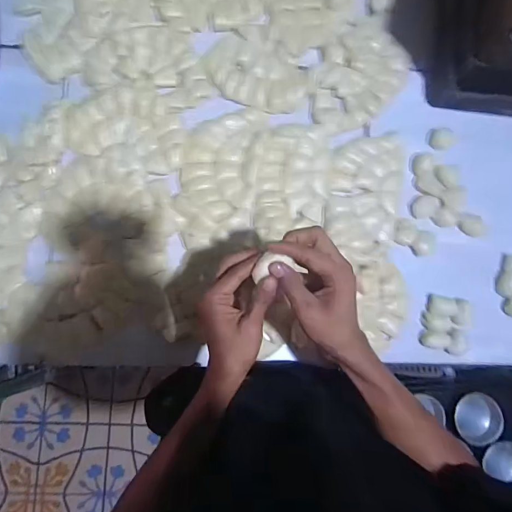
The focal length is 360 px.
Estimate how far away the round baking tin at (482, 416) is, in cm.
118.3
